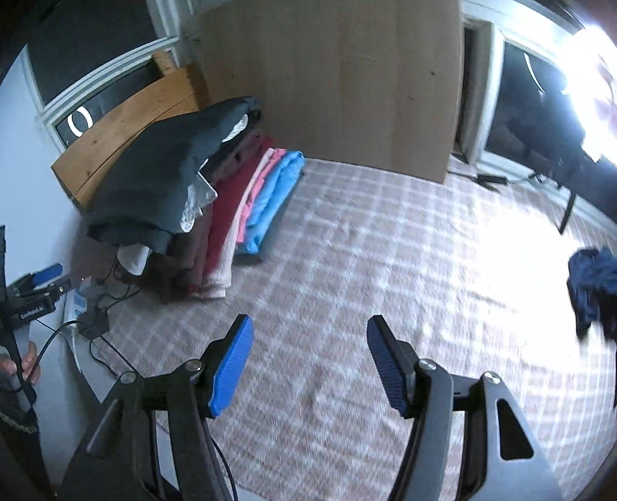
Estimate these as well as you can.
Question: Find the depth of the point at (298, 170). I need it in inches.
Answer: 16.1 in.

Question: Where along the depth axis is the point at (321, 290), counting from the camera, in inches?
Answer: 12.5 in.

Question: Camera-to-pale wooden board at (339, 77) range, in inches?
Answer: 13.0 in.

